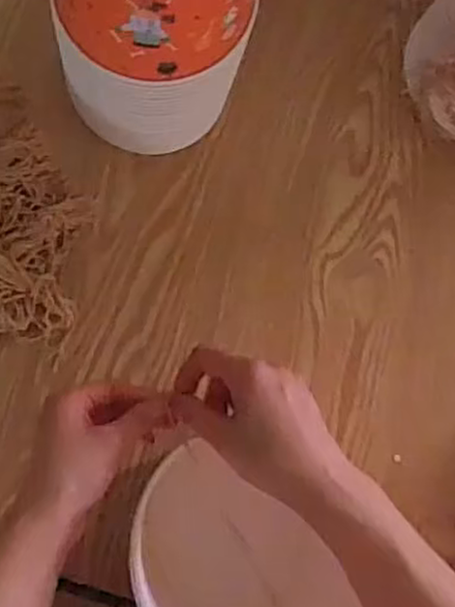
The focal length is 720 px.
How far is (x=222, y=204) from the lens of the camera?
66.2cm

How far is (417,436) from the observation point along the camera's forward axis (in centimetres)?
66.5

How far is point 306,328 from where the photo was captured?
66.3cm

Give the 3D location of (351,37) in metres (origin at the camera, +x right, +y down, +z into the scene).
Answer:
(0.124, -0.267, 0.710)

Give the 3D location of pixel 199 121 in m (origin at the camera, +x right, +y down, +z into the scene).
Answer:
(-0.025, -0.169, 0.653)

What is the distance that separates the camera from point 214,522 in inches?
22.35

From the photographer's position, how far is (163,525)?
598 millimetres

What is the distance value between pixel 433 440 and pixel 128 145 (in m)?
0.363

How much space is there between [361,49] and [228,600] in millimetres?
501

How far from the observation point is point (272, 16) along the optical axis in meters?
0.696

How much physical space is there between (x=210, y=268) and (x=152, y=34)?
24.5 cm

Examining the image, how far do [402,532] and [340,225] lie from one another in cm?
31.0

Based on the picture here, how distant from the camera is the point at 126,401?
0.496 meters

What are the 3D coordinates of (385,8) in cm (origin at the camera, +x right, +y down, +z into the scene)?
(15.9, -29.9, 71.6)

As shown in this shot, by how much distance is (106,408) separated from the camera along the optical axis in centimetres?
49.9

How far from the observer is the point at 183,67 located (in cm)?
50.4

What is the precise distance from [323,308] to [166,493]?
0.210 metres

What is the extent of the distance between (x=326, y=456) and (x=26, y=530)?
179 mm
